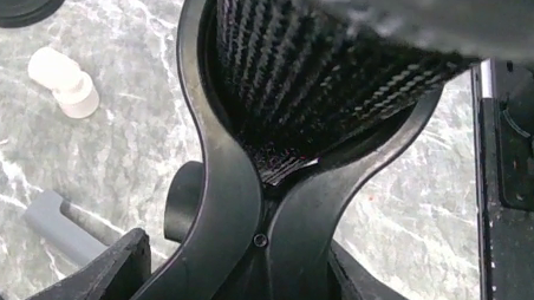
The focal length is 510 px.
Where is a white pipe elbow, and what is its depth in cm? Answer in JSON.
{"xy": [62, 83], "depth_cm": 45.7}
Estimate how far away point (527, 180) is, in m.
0.469
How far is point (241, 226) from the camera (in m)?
0.107
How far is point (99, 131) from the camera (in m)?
0.490
